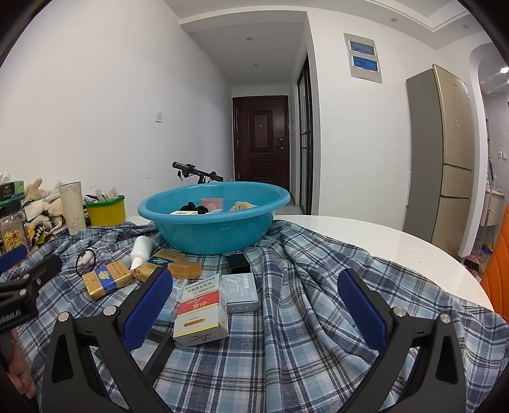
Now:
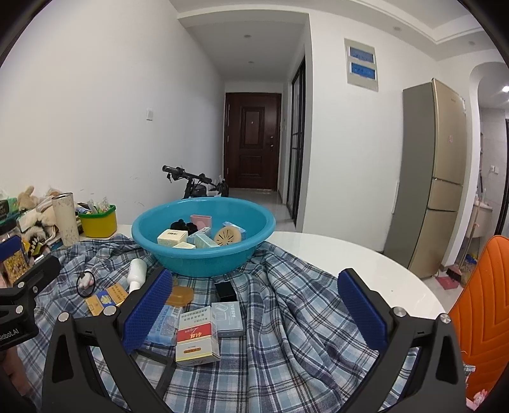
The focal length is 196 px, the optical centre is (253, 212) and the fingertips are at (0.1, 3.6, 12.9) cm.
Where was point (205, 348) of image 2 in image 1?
[210, 319]
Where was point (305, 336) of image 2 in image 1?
[333, 305]
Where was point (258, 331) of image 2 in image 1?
[276, 303]
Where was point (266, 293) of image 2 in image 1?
[283, 264]
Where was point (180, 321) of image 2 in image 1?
[184, 293]
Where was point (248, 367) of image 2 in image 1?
[265, 345]
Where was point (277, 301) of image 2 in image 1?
[297, 272]
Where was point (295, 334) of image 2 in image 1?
[321, 303]
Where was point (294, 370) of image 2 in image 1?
[324, 348]
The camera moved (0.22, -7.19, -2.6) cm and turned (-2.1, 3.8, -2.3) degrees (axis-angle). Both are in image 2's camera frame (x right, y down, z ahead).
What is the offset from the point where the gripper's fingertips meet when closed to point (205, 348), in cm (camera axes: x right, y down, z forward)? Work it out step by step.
Same point in image 1: (210, 319)
Lens distortion: too large to triangulate
Depth ~ 19.1 cm
Right of the camera ~ -5.8 cm
Down from the camera ~ 16.6 cm
Offset = (right, down, depth) - fingertips = (-5.8, 16.6, 19.1) - (0.1, 3.6, 12.9) = (-5.9, 13.0, 6.2) cm
Between the fingers? no
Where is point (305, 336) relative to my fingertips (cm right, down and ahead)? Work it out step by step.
Same point in image 1: (333, 305)
Lens distortion: too large to triangulate
Depth ~ 22.8 cm
Right of the camera ~ 7.3 cm
Down from the camera ~ 17.5 cm
Offset = (right, down, depth) - fingertips = (7.3, 17.5, 22.8) - (0.1, 3.6, 12.9) = (7.2, 13.9, 9.9) cm
Between the fingers? no
